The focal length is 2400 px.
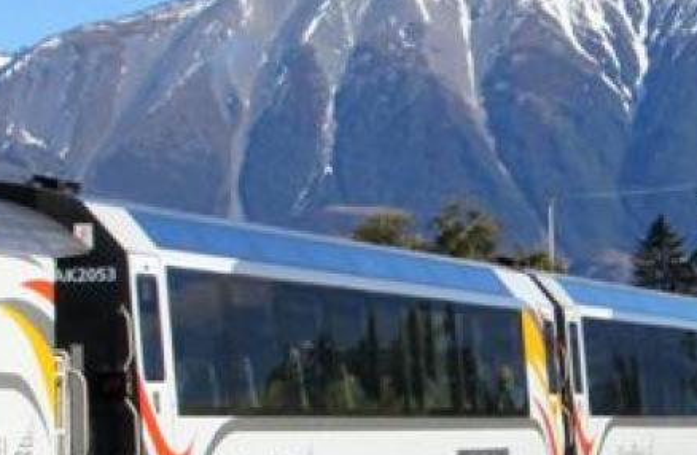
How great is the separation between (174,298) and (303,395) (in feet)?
9.60

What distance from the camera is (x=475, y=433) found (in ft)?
95.3

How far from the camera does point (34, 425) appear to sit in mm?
20142

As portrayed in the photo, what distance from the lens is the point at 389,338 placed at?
27.0m

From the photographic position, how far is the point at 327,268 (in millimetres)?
26053

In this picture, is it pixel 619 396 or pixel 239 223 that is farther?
pixel 619 396

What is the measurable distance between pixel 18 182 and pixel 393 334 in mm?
6215

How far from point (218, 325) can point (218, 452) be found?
48.8 inches

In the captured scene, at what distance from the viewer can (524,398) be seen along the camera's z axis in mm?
30851

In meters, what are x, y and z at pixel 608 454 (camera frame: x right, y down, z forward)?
(3.69, 3.22, 33.93)

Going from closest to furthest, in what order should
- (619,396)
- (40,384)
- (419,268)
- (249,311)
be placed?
(40,384) → (249,311) → (419,268) → (619,396)

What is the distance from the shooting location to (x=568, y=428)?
32374 mm

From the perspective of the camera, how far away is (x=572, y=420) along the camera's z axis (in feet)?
107

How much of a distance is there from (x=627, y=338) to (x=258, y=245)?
38.1ft

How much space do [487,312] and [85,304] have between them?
9.31 meters

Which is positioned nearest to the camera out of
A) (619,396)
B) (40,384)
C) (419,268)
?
(40,384)

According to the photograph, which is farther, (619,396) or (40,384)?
(619,396)

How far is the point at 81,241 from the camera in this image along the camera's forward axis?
21574 millimetres

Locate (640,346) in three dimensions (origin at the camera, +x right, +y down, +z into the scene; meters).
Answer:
(4.33, 1.76, 35.46)

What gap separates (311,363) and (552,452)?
24.7 feet

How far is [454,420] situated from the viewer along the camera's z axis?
1123 inches

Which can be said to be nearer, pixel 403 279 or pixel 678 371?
pixel 403 279

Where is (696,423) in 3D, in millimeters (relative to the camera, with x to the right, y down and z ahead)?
(5466, 3094, 37522)
